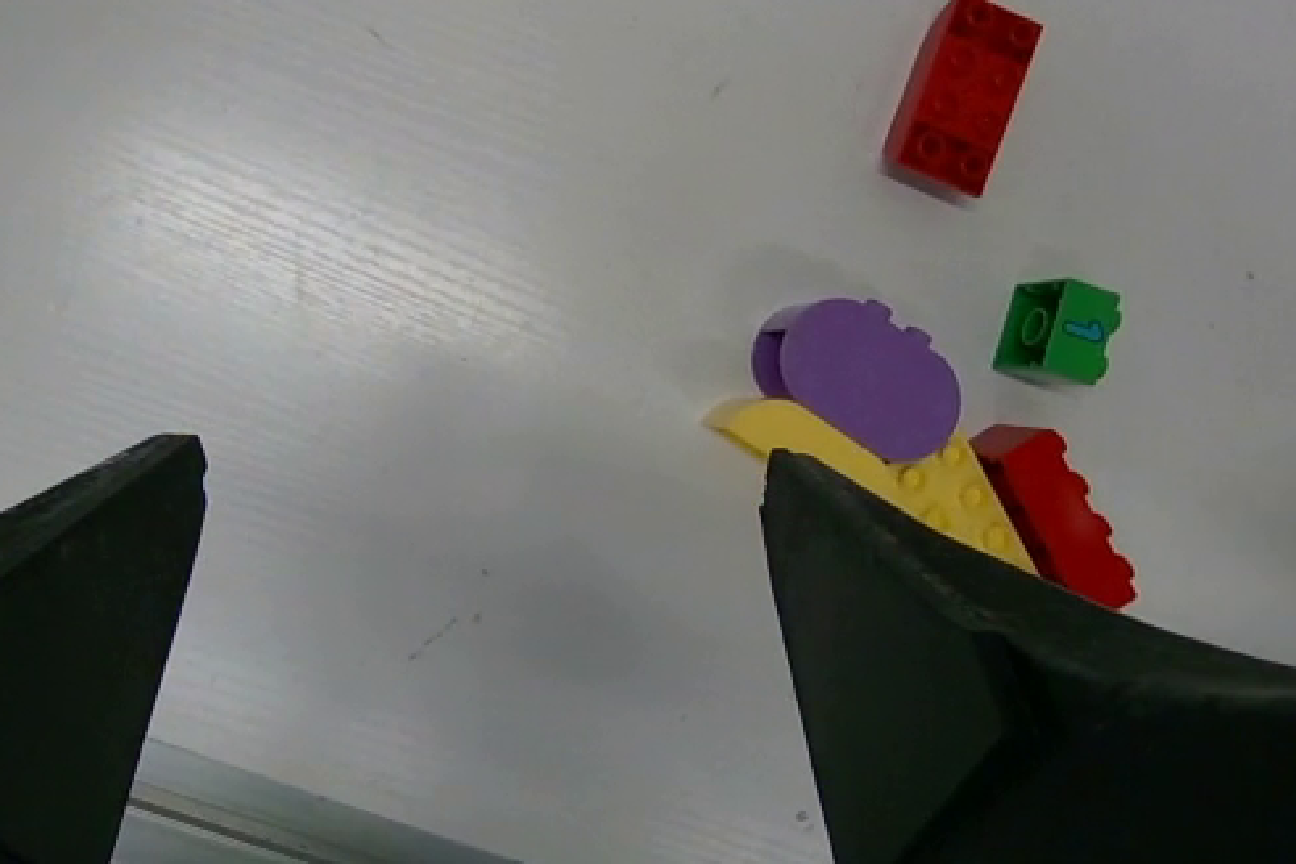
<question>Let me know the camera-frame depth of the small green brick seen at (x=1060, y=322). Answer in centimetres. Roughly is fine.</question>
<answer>33 centimetres</answer>
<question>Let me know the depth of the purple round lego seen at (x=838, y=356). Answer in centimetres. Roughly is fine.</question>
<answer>33 centimetres</answer>
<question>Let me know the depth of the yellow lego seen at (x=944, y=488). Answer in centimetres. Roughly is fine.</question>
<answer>34 centimetres</answer>
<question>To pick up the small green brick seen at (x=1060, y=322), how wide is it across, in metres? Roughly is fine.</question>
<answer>0.03 metres</answer>
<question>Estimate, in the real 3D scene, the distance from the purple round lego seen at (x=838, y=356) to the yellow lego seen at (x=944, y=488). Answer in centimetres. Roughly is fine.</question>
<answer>6 centimetres</answer>
